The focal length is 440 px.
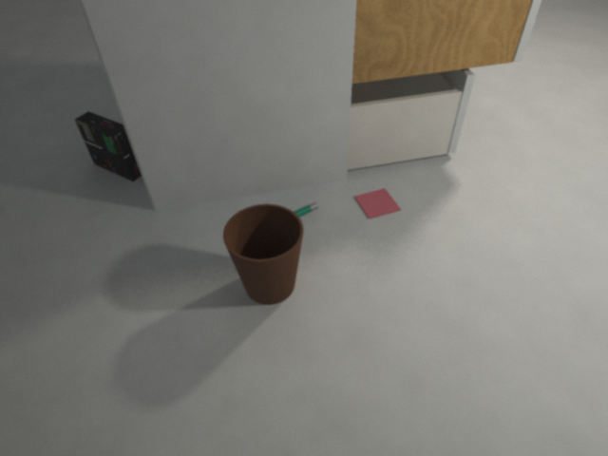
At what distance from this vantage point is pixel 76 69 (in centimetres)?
95.1

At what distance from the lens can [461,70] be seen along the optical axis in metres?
0.614

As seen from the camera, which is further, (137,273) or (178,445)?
(137,273)

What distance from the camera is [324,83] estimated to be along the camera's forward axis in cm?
54.9

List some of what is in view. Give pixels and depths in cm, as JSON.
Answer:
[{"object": "box", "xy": [108, 145], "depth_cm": 64.5}, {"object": "tile", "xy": [377, 203], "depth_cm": 62.4}, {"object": "cup", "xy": [264, 242], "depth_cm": 52.6}]

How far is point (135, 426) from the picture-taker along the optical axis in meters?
0.417

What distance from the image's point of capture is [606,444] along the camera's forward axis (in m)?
0.396

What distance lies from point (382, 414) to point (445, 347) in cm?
10.2

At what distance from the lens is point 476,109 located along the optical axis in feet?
2.619

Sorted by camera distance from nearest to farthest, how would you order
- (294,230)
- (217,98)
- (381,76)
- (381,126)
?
(294,230) < (217,98) < (381,76) < (381,126)

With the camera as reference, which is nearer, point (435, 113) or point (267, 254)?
point (267, 254)

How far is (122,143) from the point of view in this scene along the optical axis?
0.631 m

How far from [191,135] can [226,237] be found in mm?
169

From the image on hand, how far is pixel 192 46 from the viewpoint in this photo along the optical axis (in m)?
0.484

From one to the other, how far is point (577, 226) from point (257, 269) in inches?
17.00

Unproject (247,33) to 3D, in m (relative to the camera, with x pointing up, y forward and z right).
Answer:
(0.213, 0.488, -0.062)

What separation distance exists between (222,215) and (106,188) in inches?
7.59

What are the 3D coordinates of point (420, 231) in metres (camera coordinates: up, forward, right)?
(-0.004, 0.588, 0.154)
